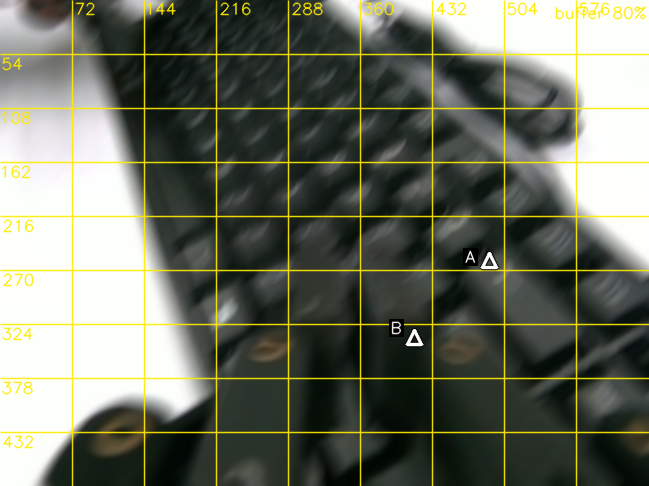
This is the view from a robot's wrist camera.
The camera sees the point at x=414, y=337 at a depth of 3.0in.
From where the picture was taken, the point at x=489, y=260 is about 5.3in away.
